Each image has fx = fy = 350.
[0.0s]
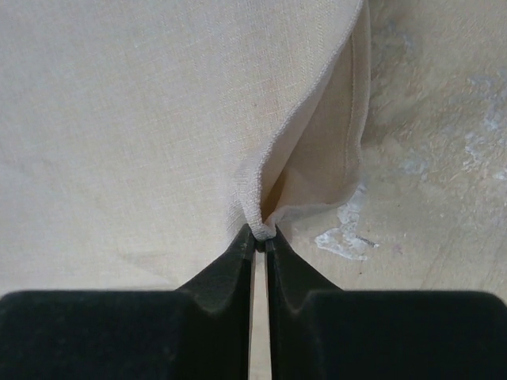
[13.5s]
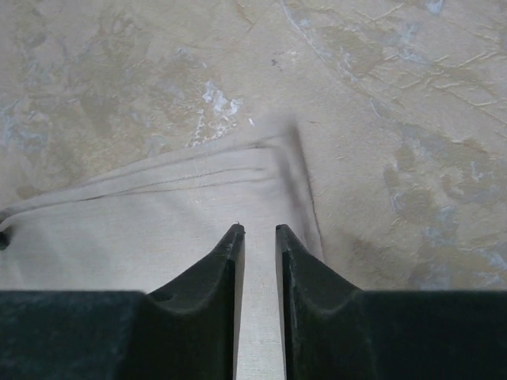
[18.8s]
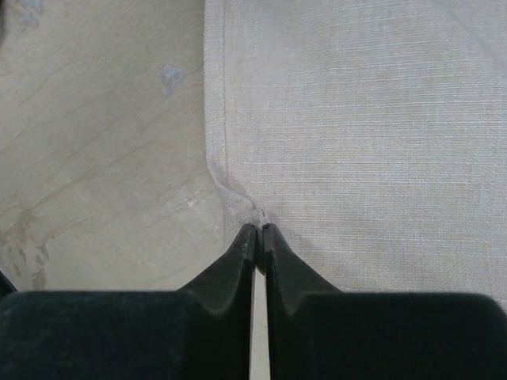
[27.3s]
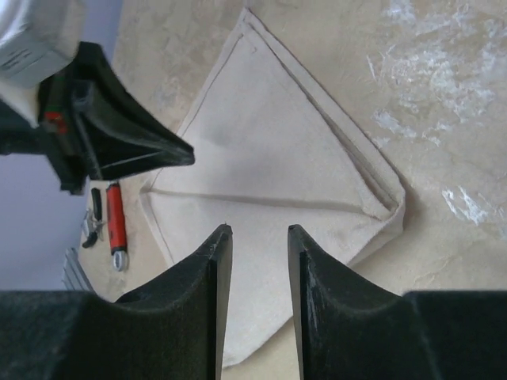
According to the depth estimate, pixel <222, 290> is 11 centimeters from the camera.
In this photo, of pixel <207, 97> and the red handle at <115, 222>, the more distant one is the red handle at <115, 222>.
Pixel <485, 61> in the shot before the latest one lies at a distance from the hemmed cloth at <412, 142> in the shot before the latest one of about 5 centimeters.
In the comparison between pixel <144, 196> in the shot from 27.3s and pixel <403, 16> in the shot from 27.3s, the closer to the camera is pixel <403, 16> in the shot from 27.3s.
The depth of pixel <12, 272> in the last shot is 69 centimeters.
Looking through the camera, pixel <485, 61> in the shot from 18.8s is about 15 centimeters away.
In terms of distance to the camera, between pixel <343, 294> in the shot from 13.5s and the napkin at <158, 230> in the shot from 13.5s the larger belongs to the napkin at <158, 230> in the shot from 13.5s.
